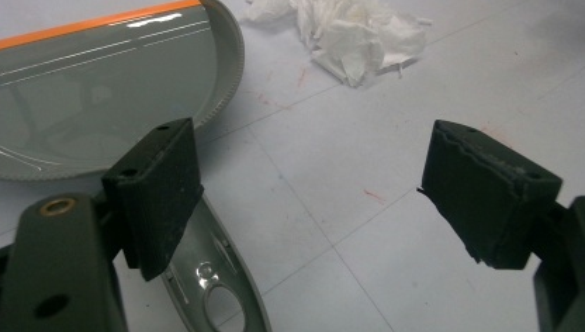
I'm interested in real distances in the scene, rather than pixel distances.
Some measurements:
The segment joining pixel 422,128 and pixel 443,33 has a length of 12.0 cm.
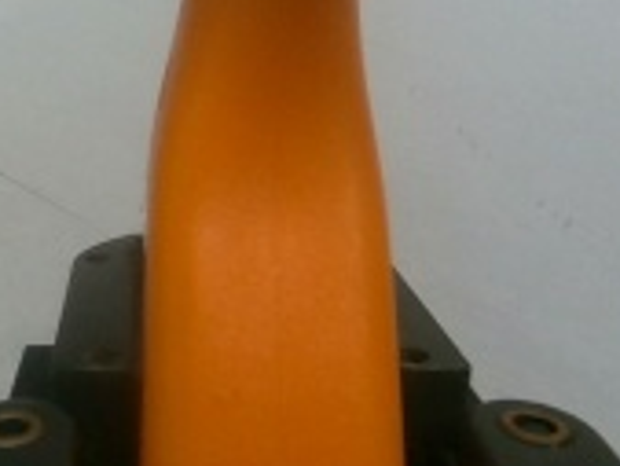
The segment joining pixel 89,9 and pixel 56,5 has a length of 1.3 cm.
